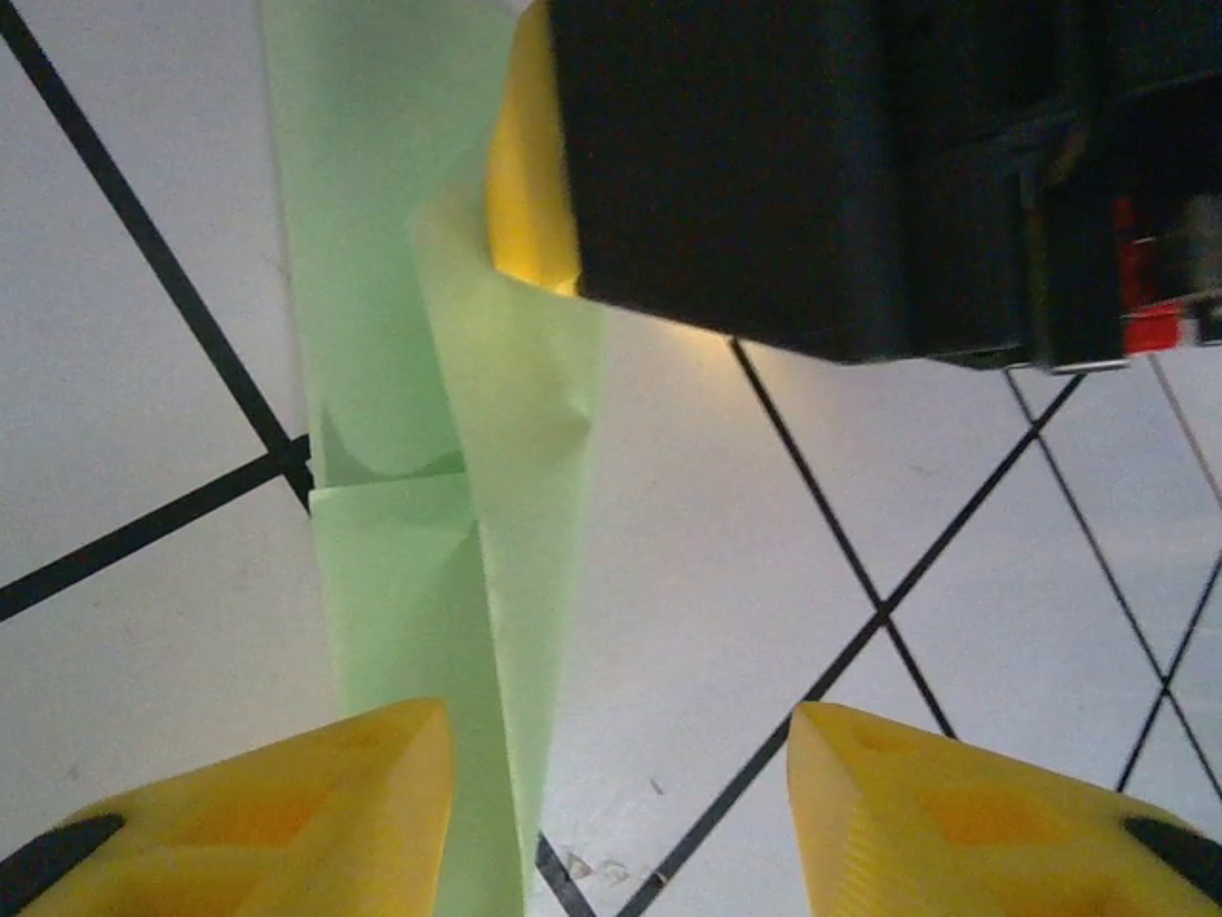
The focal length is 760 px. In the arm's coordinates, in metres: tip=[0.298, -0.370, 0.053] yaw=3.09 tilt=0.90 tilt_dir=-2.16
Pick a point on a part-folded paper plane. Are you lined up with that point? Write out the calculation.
Part-folded paper plane: at (449, 497)
Spot straight below the gripper: (481, 720)
Error right in the picture ≈ -0.008 m
Error up in the picture ≈ 0.038 m
Picture right, in the arm's axes = (cos(yaw), sin(yaw)) = (cos(3.09), sin(3.09)) = (-0.999, 0.052)
Picture up, in the arm's axes = (-sin(yaw), cos(yaw)) = (-0.052, -0.999)
Move = error right * picture right + error up * picture up = -0.008 * (-0.999, 0.052) + 0.038 * (-0.052, -0.999) = (0.006, -0.038) m
Goal = tip + move = (0.298, -0.370) + (0.006, -0.038) = (0.304, -0.408) m
Distance to move = sqrt(0.006^2 + (-0.038)^2) = 0.038 m
Lined up (within 0.02 m)? 0.038 >= 0.02, so no
